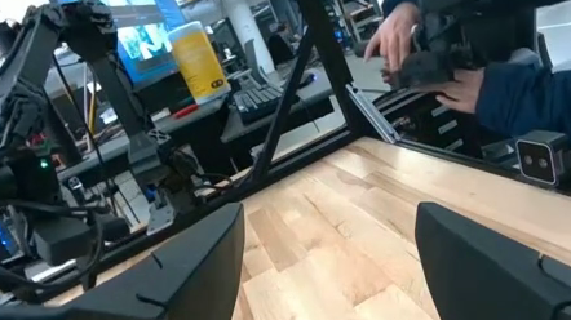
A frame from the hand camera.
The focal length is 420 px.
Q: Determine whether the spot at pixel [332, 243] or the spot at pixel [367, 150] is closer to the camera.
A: The spot at pixel [332, 243].
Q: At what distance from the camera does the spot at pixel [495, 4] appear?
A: 21.3 in.
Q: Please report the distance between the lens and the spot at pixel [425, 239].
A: 3.9 in.
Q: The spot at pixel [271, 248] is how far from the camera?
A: 22.0 in.
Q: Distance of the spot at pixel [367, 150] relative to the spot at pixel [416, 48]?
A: 10.8 in.
